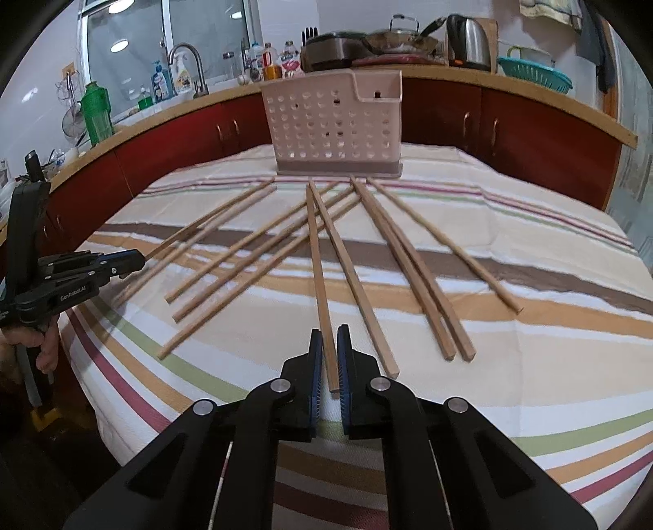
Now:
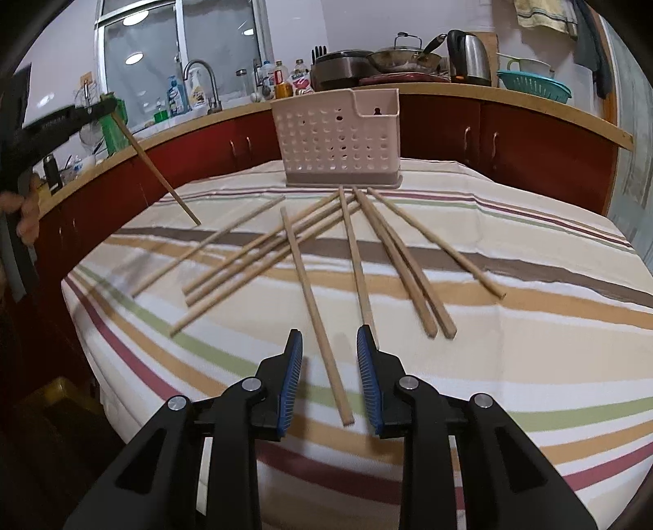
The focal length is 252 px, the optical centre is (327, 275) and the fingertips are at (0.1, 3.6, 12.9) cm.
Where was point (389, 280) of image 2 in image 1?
[400, 291]
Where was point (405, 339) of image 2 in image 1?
[421, 362]
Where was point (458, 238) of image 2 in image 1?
[469, 239]
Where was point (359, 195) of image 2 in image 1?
[358, 186]
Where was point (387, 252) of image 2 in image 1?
[394, 257]
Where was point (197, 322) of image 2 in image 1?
[187, 341]
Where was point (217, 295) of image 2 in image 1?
[208, 308]
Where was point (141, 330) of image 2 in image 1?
[127, 349]
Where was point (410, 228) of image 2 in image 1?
[417, 227]
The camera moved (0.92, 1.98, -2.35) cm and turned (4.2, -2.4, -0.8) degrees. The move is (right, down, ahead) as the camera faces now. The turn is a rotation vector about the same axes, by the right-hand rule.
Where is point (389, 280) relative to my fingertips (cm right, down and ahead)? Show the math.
Match in image 1: (400, 291)
Lens distortion: small
Without the rotation = (400, 291) rotated by (-4.2, 2.4, 0.8) degrees = (412, 311)
Parallax in y = 311 − 280 = 31 px
Pixels from centre = 311 − 275 = 36 px
Depth = (focal length × move down − pixels from centre × move ahead) ÷ parallax = (252 × 1.98 − 36 × (-2.35)) ÷ 31 = (498.96 − (-84.6)) ÷ 31 = 583.56 ÷ 31 = 18.8 cm
Right of the camera = (x − centre x) × depth ÷ focal length = (389 − 327) × 18.8 ÷ 252 = 4.6 cm
Down from the camera = (y − centre y) × depth ÷ focal length = (280 − 275) × 18.8 ÷ 252 = 0.4 cm
Offset = (right, down, depth) − fingertips = (4.6, 0.4, 18.8) − (0.1, 3.6, 12.9) = (4.5, -3.2, 5.9) cm
Would closing now pinch that exact spot? no
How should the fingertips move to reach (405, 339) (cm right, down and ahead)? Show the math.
Match in image 1: (421, 362)
Lens distortion: too large to triangulate
Depth by eye ≈ 14.3 cm
Right of the camera ≈ 4.7 cm
Down from the camera ≈ 3.9 cm
Offset = (right, down, depth) − fingertips = (4.7, 3.9, 14.3) − (0.1, 3.6, 12.9) = (4.6, 0.3, 1.4) cm
Would closing now pinch that exact spot? maybe
